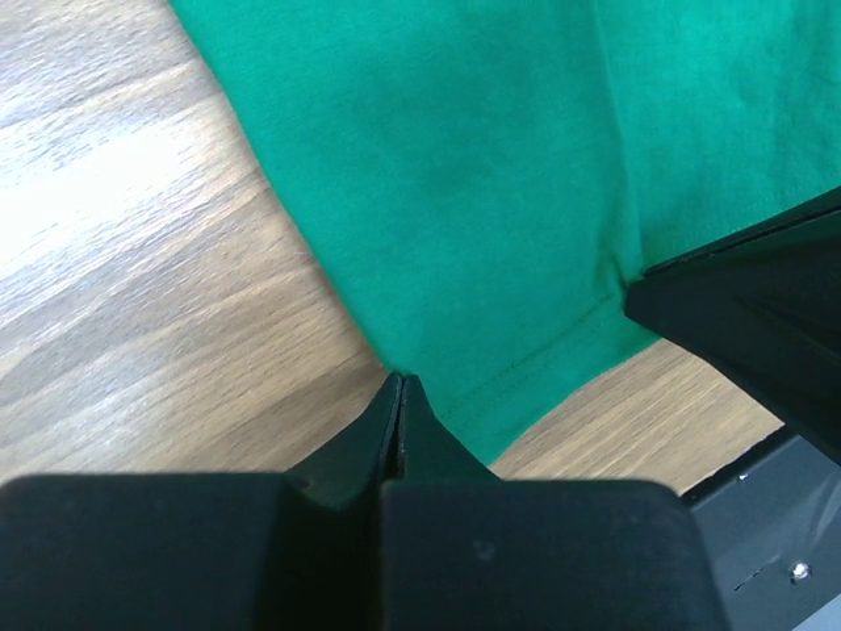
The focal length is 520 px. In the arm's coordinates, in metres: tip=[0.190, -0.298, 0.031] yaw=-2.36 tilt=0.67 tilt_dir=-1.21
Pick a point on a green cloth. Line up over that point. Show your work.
Green cloth: at (482, 164)
Spot straight below the gripper: (392, 373)
Offset right in the image ≈ 0.029 m
Offset up in the image ≈ 0.062 m
Image right, in the arm's axes = (cos(yaw), sin(yaw)) = (cos(-2.36), sin(-2.36)) = (-0.710, -0.704)
Image up, in the arm's axes = (-sin(yaw), cos(yaw)) = (0.704, -0.710)
Move = offset right × image right + offset up × image up = 0.029 × (-0.710, -0.704) + 0.062 × (0.704, -0.710) = (0.023, -0.064) m
Goal = tip + move = (0.190, -0.298) + (0.023, -0.064) = (0.213, -0.362) m
Length of the move = √(0.023² + (-0.064)²) = 0.068 m
Lined up to begin with (within 0.02 m)? 0.068 ≥ 0.02, so no
